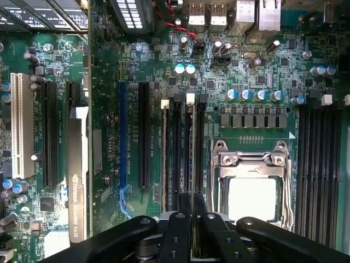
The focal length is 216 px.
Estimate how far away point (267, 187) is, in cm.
19.0
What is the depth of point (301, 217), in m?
0.197
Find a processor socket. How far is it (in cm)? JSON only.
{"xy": [251, 186], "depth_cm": 18.9}
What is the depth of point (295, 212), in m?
0.197
